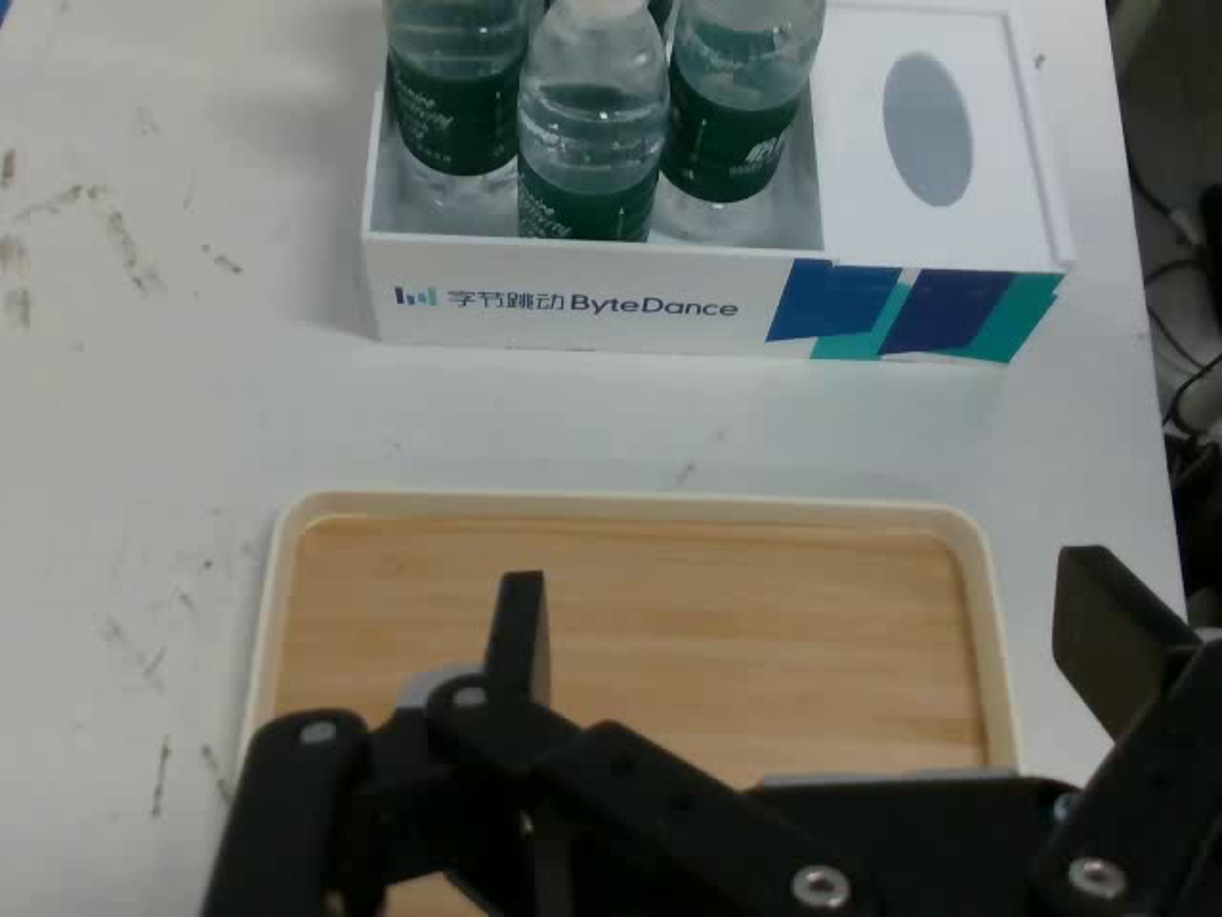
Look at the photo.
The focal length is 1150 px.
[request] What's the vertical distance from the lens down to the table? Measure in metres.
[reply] 0.464m
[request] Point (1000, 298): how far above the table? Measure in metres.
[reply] 0.057m
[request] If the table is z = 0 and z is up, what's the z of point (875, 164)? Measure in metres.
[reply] 0.077m
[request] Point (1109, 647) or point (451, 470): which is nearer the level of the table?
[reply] point (451, 470)
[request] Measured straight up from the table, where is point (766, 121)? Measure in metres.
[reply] 0.092m
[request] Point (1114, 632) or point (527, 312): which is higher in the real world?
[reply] point (1114, 632)
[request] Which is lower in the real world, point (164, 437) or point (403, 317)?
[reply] point (164, 437)
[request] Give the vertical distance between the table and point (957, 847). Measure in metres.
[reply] 0.356m
